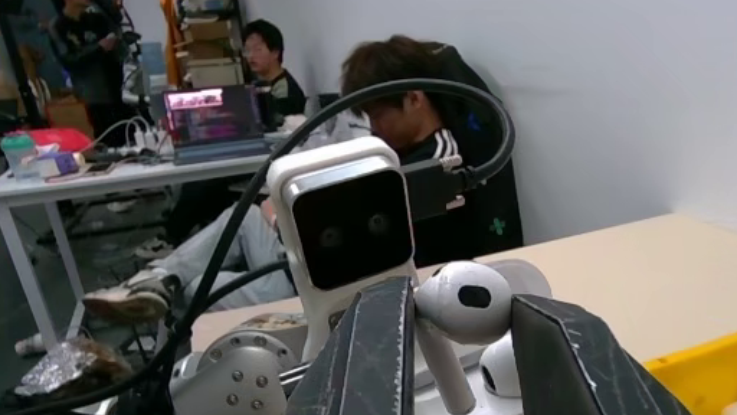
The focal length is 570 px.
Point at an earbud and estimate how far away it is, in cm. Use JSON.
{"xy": [464, 299], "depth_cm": 10.1}
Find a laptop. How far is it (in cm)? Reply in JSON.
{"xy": [215, 121], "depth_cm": 156.4}
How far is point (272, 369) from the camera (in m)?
0.272
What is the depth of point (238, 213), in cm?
24.1
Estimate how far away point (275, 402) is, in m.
0.273
